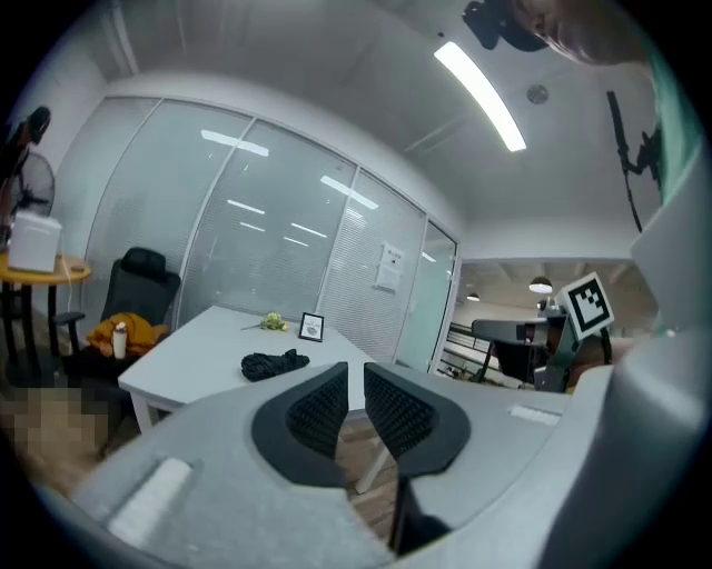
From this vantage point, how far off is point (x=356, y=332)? 1676 millimeters
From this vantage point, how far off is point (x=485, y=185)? 2279 millimeters
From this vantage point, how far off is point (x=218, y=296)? 1060 millimeters
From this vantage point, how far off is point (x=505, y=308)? 4223 millimeters
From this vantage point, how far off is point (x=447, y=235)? 2453 millimeters
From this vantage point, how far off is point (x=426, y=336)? 2344 millimeters
